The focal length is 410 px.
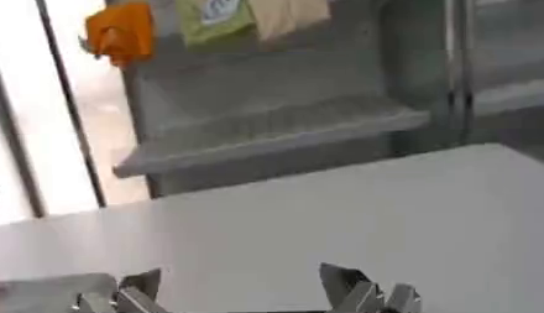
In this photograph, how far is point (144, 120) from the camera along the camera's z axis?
1.520 meters

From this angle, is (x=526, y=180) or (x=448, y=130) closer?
(x=526, y=180)

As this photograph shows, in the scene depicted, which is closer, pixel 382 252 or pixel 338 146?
pixel 382 252

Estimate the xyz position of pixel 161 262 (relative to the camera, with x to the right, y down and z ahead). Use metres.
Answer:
(-0.123, 0.117, 0.436)

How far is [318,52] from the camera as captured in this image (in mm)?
1477

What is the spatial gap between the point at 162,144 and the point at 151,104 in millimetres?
231

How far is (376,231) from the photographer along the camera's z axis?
43.1 cm

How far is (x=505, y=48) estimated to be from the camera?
1481 millimetres

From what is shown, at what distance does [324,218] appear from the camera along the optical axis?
18.93 inches

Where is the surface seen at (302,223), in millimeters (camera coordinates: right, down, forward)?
(34, 78, 478)

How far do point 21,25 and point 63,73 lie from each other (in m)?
0.916

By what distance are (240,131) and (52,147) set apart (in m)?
1.038

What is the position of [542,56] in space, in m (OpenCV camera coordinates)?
(0.902, -0.331, 1.492)

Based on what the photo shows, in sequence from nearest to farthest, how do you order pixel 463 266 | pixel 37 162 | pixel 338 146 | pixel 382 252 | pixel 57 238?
pixel 463 266 → pixel 382 252 → pixel 57 238 → pixel 338 146 → pixel 37 162

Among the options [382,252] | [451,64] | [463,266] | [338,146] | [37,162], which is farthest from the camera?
[37,162]

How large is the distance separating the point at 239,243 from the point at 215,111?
3.655 feet

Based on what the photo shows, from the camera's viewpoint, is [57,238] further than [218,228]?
Yes

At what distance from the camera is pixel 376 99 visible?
1414mm

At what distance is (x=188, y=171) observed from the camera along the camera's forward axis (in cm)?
153.2

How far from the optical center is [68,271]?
44.7 centimetres

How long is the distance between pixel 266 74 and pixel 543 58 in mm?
933

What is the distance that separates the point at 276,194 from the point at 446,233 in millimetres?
240

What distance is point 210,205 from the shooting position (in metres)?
0.578
